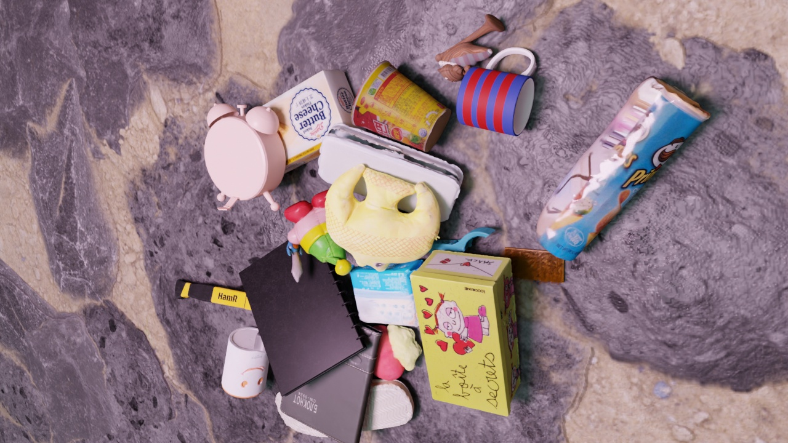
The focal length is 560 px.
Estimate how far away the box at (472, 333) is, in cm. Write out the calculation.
Edges: (462, 252), (474, 409)
Physical size: about 21.9 cm
Size in pixels = sqrt((474 - 462)^2 + (409 - 252)^2) = 157 px
Distance from the camera = focal length * physical size / size in pixels = 560 * 21.9 / 157 = 78.1 cm
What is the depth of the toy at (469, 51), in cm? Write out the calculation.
Edges: (440, 74), (502, 23)
Physical size: about 10.6 cm
Size in pixels = sqrt((502 - 440)^2 + (74 - 23)^2) = 80 px
Distance from the camera = focal length * physical size / size in pixels = 560 * 10.6 / 80 = 74.2 cm
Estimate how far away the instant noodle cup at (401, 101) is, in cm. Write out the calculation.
Edges: (361, 86), (441, 135)
Physical size: about 12.9 cm
Size in pixels = sqrt((441 - 361)^2 + (135 - 86)^2) = 94 px
Distance from the camera = focal length * physical size / size in pixels = 560 * 12.9 / 94 = 76.9 cm
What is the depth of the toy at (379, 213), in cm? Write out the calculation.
Edges: (325, 217), (440, 217)
Physical size: about 16.2 cm
Size in pixels = 440 - 325 = 115 px
Distance from the camera = focal length * physical size / size in pixels = 560 * 16.2 / 115 = 78.9 cm
